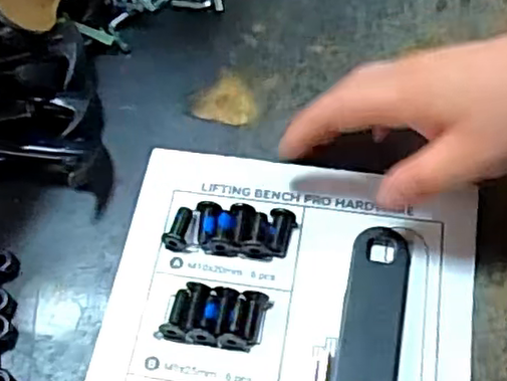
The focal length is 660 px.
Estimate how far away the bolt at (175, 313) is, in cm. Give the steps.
Endpoints: (180, 289), (173, 340)
True span ≈ 2.8 cm
Apparent span = sqrt((180 - 173)^2 + (340 - 289)^2) = 51 px
Distance from the camera = focal length * true span / apparent span = 660 * 2.8 / 51 = 36.2 cm
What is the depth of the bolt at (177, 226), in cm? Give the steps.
Endpoints: (181, 206), (172, 251)
True span ≈ 2.6 cm
Apparent span = sqrt((181 - 172)^2 + (251 - 206)^2) = 46 px
Distance from the camera = focal length * true span / apparent span = 660 * 2.6 / 46 = 37.3 cm
